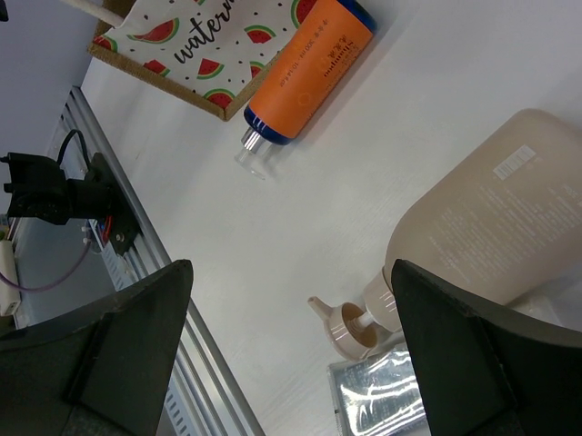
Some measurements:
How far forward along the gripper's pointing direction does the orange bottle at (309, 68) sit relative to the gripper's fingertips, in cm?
Measured along the approach axis, the fingertips are short of the orange bottle at (309, 68) by 21.6 cm.
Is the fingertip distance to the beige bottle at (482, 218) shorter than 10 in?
yes
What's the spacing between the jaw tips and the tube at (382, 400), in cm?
Measured from the fingertips, the tube at (382, 400) is 18.5 cm away.
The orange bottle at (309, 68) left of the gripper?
no
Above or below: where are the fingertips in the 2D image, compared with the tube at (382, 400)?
The fingertips appear above the tube at (382, 400) in the 2D image.
